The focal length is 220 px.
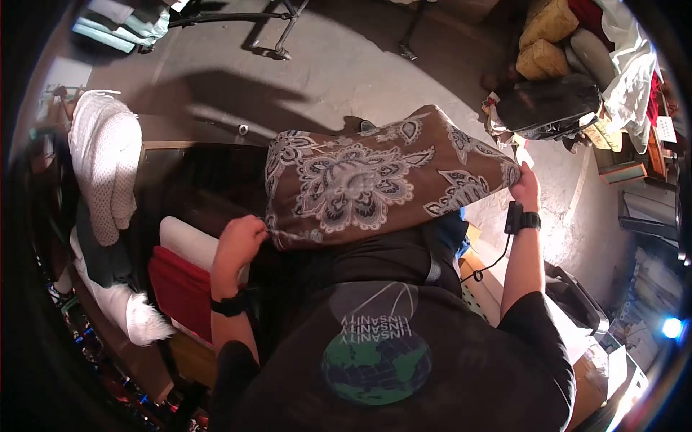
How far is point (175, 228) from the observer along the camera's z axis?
41.7 centimetres

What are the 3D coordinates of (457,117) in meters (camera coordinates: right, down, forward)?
(0.554, -0.506, 1.056)

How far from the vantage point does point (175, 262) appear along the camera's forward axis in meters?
0.370

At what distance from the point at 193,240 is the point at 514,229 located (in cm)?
71.8

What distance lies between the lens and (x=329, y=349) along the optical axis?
8.46 inches

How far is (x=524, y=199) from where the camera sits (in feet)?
1.295

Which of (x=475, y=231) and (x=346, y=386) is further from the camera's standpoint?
(x=475, y=231)

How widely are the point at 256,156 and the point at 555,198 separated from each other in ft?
6.633

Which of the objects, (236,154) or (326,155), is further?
(236,154)

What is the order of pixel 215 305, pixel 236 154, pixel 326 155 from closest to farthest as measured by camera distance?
pixel 215 305 < pixel 326 155 < pixel 236 154

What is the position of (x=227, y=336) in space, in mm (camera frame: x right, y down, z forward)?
(-246, 243, 314)

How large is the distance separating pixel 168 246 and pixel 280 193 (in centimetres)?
32.9

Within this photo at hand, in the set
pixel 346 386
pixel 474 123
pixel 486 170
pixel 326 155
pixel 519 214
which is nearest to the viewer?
pixel 346 386

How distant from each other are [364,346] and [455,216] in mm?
339

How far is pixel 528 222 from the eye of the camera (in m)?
0.373

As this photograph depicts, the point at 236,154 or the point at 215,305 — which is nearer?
the point at 215,305

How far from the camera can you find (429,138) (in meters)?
0.518

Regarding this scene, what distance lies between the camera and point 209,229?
0.465 meters

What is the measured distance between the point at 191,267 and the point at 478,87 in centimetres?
152.0

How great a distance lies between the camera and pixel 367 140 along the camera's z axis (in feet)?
1.930

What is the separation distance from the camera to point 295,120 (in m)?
1.141

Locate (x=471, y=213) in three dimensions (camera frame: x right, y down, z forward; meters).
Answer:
(0.693, 0.030, 1.212)

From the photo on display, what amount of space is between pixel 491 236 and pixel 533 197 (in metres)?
0.933
